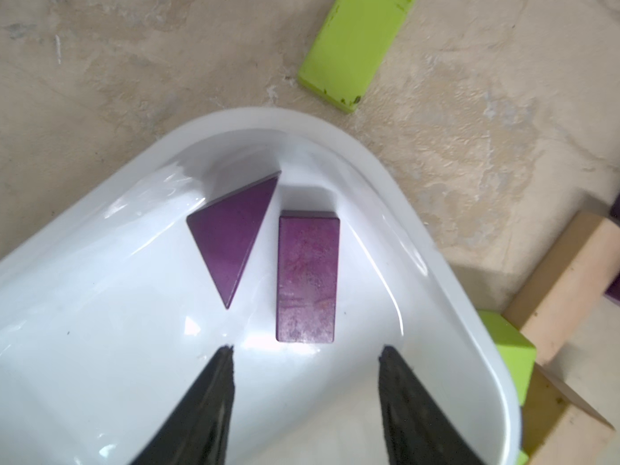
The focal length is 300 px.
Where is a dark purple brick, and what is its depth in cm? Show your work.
Location: (308, 239)
Opposite edges: (305, 342), (309, 212)
Size in pixels = √((309 − 305)² + (342 − 212)²) = 130 px
Physical size ≈ 6.0 cm
Distance from the camera = focal length × physical size / size in pixels = 300 × 6.0 / 130 = 13.8 cm
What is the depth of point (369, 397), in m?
0.156
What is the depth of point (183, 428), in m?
0.063
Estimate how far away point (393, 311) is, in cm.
15.8
